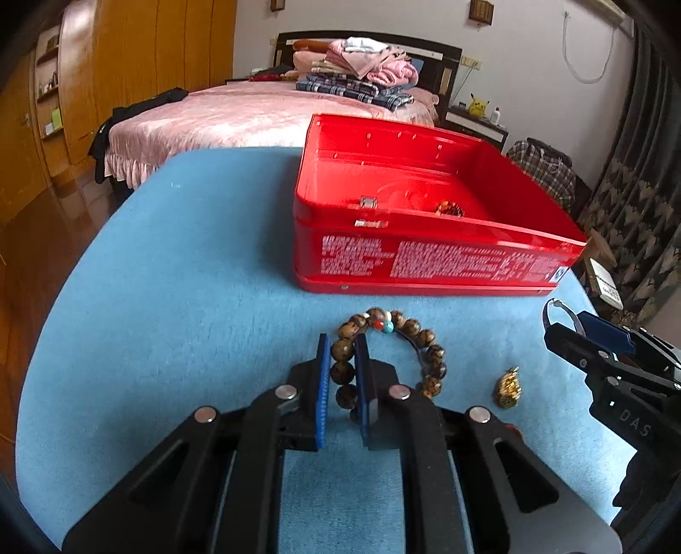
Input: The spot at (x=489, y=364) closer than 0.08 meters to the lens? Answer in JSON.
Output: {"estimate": false}
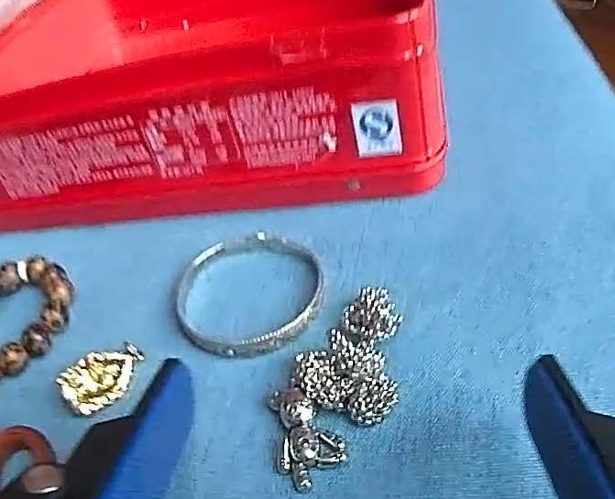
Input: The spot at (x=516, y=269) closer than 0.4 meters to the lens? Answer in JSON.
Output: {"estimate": true}
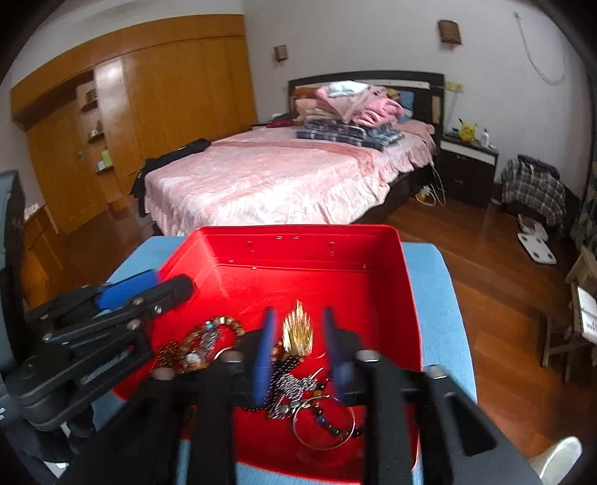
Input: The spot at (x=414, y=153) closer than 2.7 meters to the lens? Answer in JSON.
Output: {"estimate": true}
